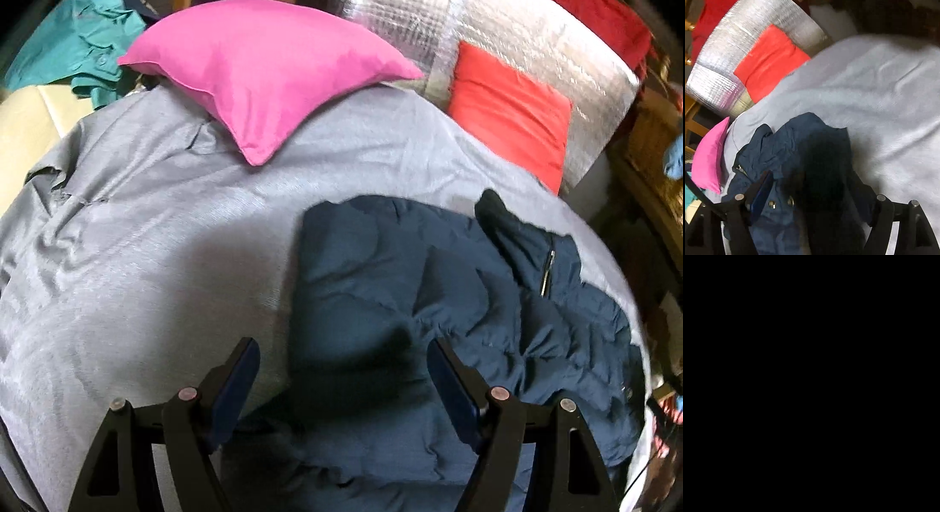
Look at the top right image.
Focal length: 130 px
[request] Estimate the camera's range to point (770, 214). Answer in millimetres. No need to be exact.
[reply] Maybe 153 mm.
[request] Given point (903, 128) and point (843, 105), return the one farther from the camera.
[reply] Point (843, 105) is the farther one.
[request] If I drew a straight line from the bunched snap-button at (772, 204) to point (914, 173), how long would it be, in millimetres? No need to be exact.
[reply] About 200 mm, straight-line.
